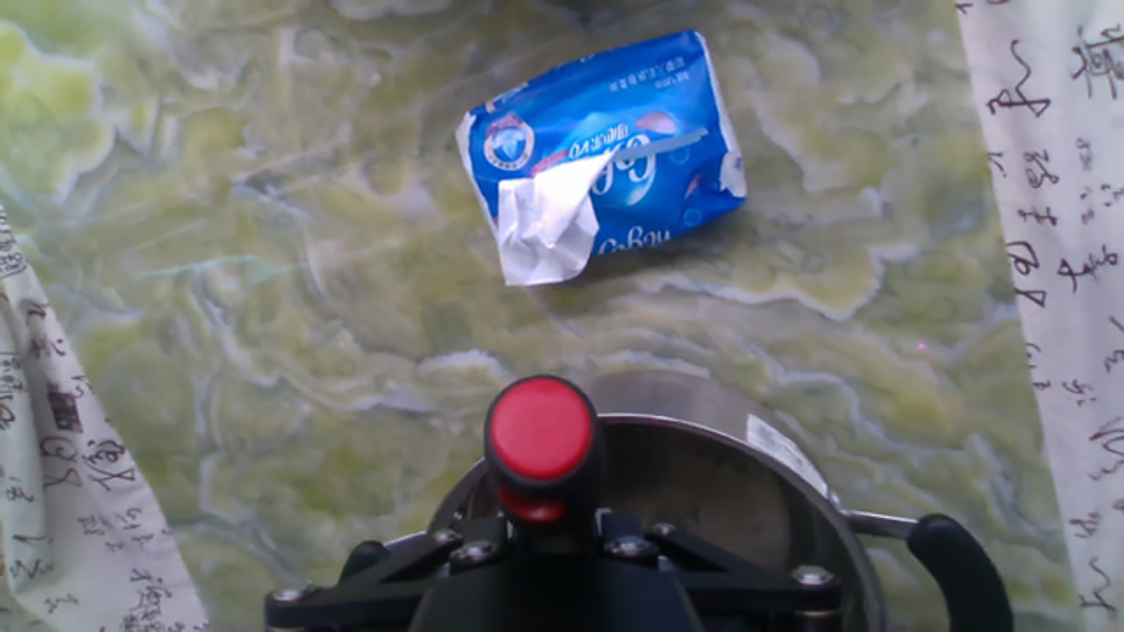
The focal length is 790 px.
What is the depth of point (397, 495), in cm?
56.0
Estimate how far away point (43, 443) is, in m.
0.587
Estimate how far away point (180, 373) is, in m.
0.563
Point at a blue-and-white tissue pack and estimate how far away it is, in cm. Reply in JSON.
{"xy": [603, 155], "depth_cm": 42.5}
